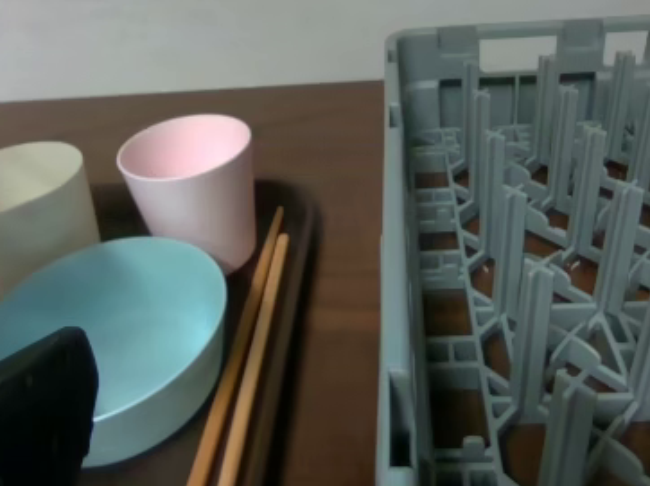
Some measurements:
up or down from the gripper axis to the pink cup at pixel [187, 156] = down
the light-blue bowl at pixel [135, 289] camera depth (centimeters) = 33.4
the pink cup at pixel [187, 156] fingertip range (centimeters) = 30.8
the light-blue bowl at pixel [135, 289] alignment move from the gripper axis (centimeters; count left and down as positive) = [+13.7, +13.4]
